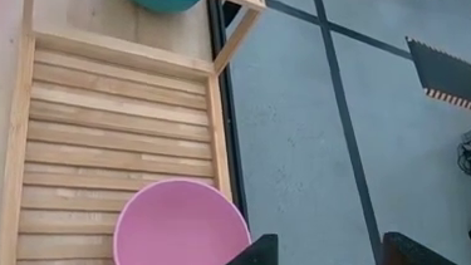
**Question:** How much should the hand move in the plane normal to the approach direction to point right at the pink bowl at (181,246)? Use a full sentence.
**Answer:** The in-plane displacement from the gripper axis to the pink bowl at (181,246) amounts to 0.138 m to the left and 0.186 m down.

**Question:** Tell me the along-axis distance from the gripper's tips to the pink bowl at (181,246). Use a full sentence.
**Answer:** In the pointing direction, the distance still to close between the jaws and the pink bowl at (181,246) is 0.326 m.

